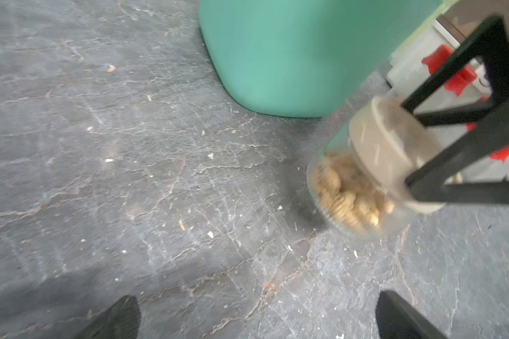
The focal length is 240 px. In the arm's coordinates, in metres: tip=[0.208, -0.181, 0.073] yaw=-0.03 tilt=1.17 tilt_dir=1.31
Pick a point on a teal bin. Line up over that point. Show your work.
Teal bin: pixel (300, 32)
Going straight down, the gripper lands at: (205, 327)
Gap right in the image ≈ 0.023 m
Gap up in the image ≈ 0.184 m
Image right, in the arm's axes = (cos(yaw), sin(yaw)) = (cos(-0.03), sin(-0.03)) = (1.000, -0.030)
Image up, in the arm's axes = (-sin(yaw), cos(yaw)) = (0.030, 1.000)
Move = gap right × image right + gap up × image up = 0.023 × (1.000, -0.030) + 0.184 × (0.030, 1.000) = (0.029, 0.183) m
Target = tip + move = (0.208, -0.181) + (0.029, 0.183) = (0.237, 0.002) m
Length of the move = √(0.029² + 0.183²) = 0.185 m
Lined up to begin with (within 0.02 m)? 0.185 ≥ 0.02, so no
